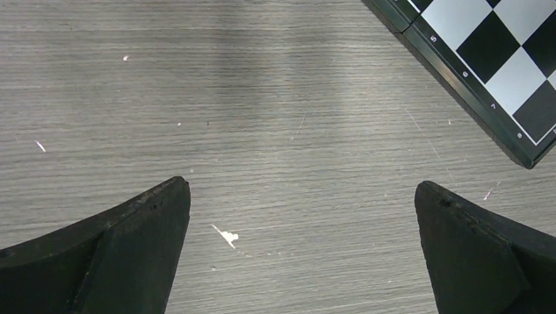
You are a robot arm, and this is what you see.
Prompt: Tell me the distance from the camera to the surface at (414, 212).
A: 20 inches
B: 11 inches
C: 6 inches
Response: B

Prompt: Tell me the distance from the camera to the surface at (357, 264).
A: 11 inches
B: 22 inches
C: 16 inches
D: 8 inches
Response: A

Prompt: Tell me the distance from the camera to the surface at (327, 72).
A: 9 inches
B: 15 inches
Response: A

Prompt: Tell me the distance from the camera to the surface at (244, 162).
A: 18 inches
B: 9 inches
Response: B

